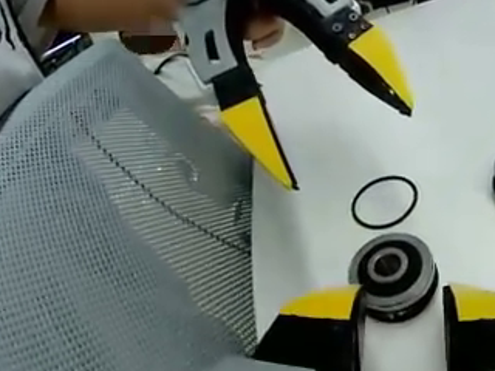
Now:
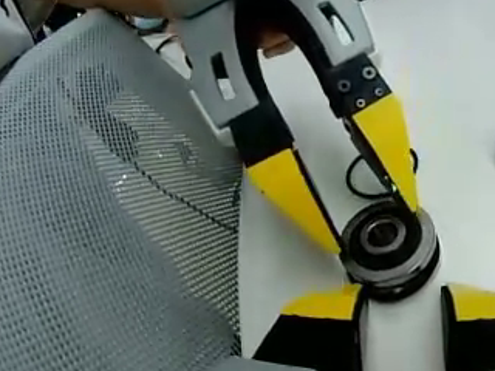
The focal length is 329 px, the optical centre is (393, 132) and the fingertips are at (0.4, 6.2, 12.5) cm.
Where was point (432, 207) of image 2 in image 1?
[429, 240]
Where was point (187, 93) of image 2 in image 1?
[195, 119]
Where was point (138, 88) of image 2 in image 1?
[147, 117]
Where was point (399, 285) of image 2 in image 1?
[402, 309]
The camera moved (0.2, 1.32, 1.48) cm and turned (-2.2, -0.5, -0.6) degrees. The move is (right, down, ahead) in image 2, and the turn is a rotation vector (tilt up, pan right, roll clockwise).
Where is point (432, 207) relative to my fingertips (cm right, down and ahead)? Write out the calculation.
In image 1: (429, 240)
Lens distortion: too large to triangulate
Estimated depth ≈ 15.8 cm
Right of the camera = (x − centre x) × depth ÷ focal length = (432 − 393) × 15.8 ÷ 329 = 1.9 cm
Down from the camera = (y − centre y) × depth ÷ focal length = (207 − 132) × 15.8 ÷ 329 = 3.6 cm
From the fingertips = (right, down, depth) − fingertips = (1.9, 3.6, 15.8) − (0.4, 6.2, 12.5) = (1.5, -2.6, 3.3) cm
Between the fingers? no
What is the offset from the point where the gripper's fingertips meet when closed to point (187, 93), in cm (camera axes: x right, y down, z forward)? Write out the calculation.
In image 1: (195, 119)
Lens distortion: too large to triangulate
Estimated depth ≈ 25.0 cm
Right of the camera ≈ -18.3 cm
Down from the camera ≈ -3.4 cm
From the fingertips = (right, down, depth) − fingertips = (-18.3, -3.4, 25.0) − (0.4, 6.2, 12.5) = (-18.7, -9.6, 12.5) cm
Between the fingers? no
